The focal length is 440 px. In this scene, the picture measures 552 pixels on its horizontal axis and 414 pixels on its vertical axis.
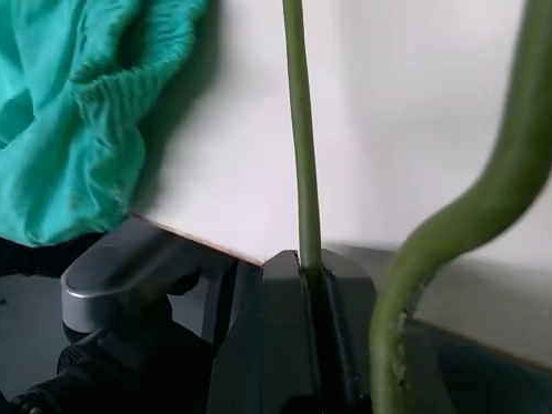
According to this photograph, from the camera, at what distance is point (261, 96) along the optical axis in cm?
12.7

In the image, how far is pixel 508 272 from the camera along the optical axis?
0.092 m

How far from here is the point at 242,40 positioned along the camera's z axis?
131 mm

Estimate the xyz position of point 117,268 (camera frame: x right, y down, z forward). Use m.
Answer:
(-0.136, 0.052, 0.368)

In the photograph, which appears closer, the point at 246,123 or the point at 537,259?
the point at 537,259

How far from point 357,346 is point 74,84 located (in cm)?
10.5

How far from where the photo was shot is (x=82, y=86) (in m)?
0.121

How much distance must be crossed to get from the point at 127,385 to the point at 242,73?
22.3 centimetres

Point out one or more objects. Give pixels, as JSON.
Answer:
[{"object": "wire", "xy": [295, 122]}]

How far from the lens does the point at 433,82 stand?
10.0 centimetres

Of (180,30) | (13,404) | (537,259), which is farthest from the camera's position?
(13,404)

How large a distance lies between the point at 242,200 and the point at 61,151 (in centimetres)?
7.0

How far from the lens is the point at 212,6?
13.6 centimetres

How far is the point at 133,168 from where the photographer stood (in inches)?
5.87

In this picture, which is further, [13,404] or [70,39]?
[13,404]

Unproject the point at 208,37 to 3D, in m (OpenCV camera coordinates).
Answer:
(-0.021, -0.053, 0.137)

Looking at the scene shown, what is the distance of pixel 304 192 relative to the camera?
0.331 feet

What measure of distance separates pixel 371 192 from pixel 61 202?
0.111 metres
